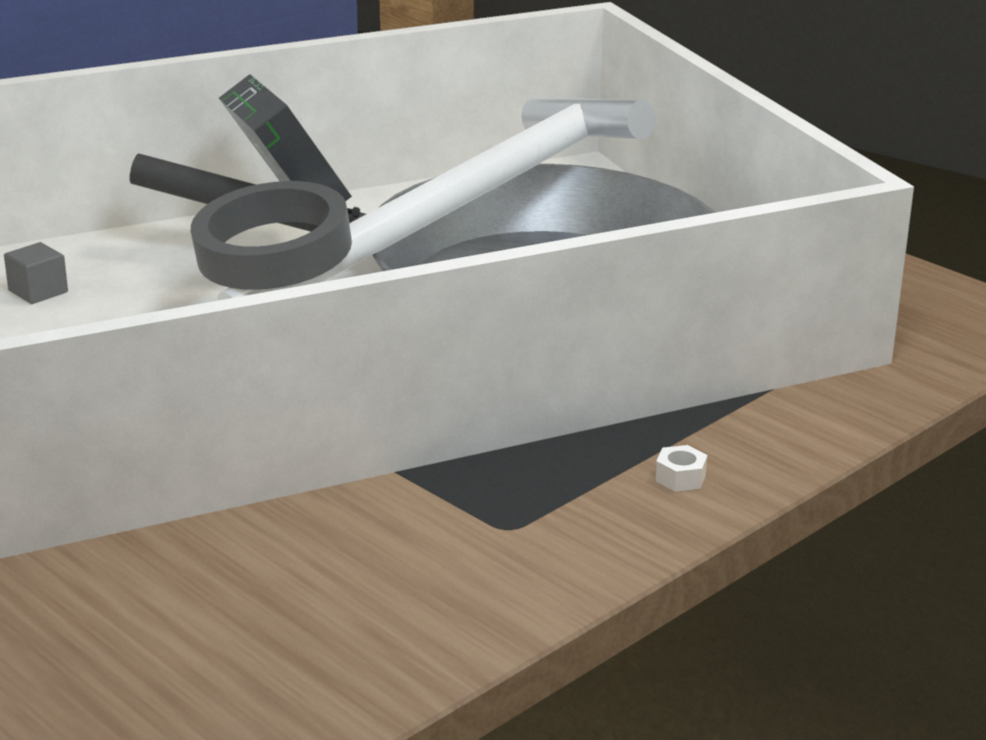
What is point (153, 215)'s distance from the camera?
1.338 m

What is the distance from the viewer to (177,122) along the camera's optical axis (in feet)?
4.309

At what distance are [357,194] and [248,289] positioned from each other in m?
0.279

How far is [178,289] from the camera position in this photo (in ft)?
4.070

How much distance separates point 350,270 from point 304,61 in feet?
0.563

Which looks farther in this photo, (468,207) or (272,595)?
(468,207)

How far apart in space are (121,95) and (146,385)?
1.304ft

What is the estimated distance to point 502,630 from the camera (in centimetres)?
91.2

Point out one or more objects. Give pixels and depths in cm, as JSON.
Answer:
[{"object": "hammer", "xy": [489, 171], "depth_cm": 123.1}, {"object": "nut", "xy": [681, 468], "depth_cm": 102.2}]

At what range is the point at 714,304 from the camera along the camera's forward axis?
108.3 centimetres

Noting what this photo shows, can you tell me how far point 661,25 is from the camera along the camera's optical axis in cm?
382.6

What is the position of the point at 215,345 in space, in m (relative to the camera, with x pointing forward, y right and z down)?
(0.960, -0.144, -0.013)

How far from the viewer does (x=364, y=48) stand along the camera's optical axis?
4.420 feet

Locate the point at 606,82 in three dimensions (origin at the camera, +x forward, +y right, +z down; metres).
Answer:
(1.433, 0.088, -0.223)

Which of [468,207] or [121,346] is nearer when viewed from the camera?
[121,346]

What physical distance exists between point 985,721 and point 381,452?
1.293 m

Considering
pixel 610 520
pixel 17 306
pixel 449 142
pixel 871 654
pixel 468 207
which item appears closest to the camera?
pixel 610 520

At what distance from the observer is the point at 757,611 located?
229.2cm
